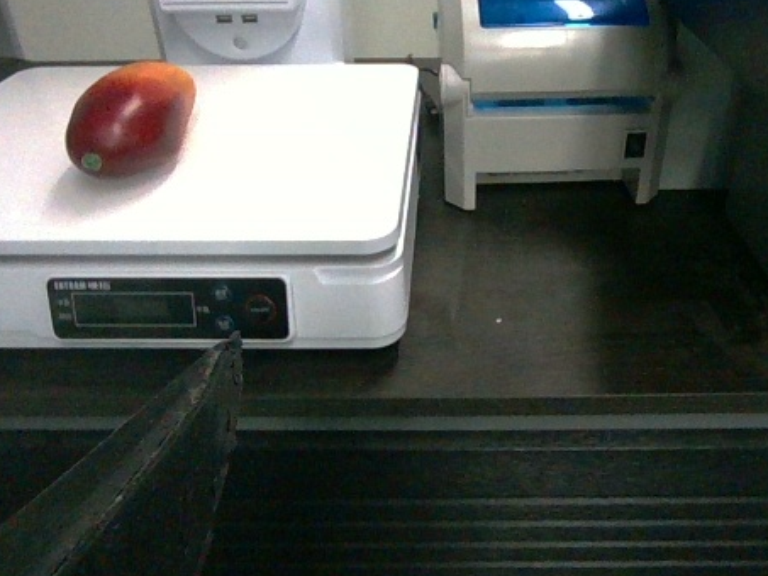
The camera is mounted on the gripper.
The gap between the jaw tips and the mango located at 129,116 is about 35.1 centimetres.
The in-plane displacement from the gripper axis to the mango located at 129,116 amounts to 19.4 centimetres to the left and 8.0 centimetres down.
